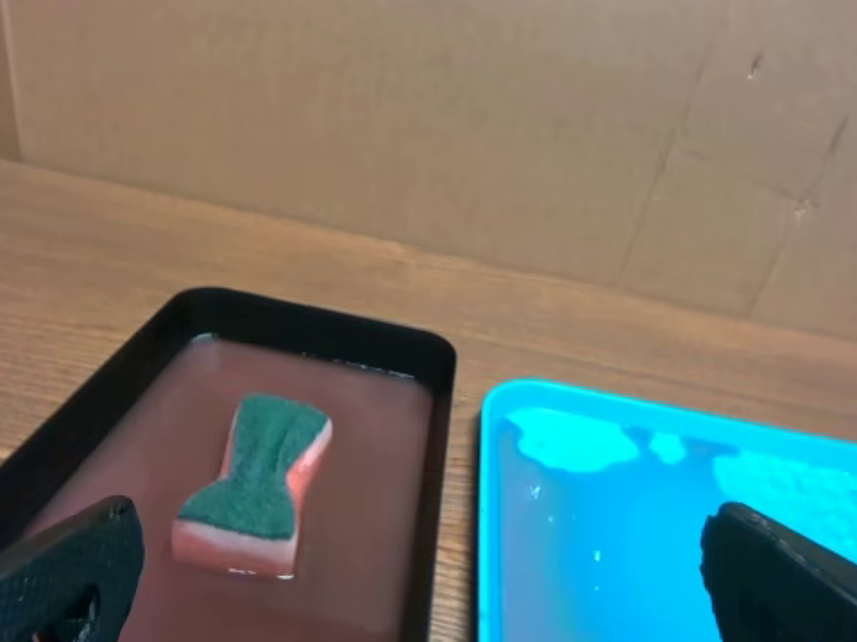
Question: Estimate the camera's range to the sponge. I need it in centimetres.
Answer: 25.4cm

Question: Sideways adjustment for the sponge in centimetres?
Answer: left 8.2cm

